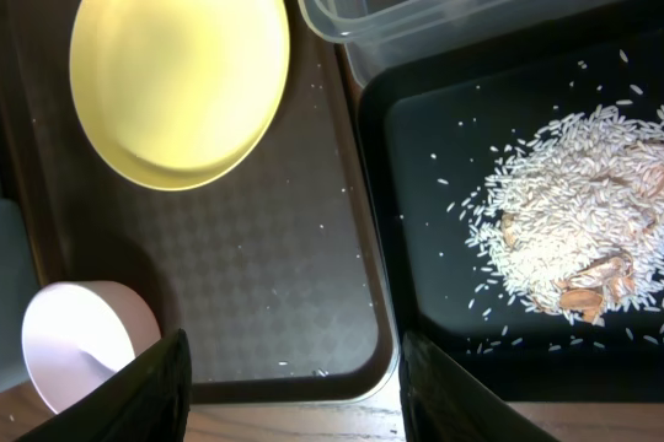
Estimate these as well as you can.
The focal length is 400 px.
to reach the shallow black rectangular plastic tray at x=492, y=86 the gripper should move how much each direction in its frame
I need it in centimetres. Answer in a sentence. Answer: 11.5 centimeters right, 4.6 centimeters up and 16.9 centimeters forward to get there.
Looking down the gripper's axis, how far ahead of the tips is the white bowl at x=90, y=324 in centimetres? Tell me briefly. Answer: Roughly 21.1 centimeters ahead of the tips.
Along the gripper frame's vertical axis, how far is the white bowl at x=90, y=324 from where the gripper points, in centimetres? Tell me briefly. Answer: Move 16.2 centimeters down.
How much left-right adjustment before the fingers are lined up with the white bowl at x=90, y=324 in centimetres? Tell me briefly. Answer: Close to 18.0 centimeters left.
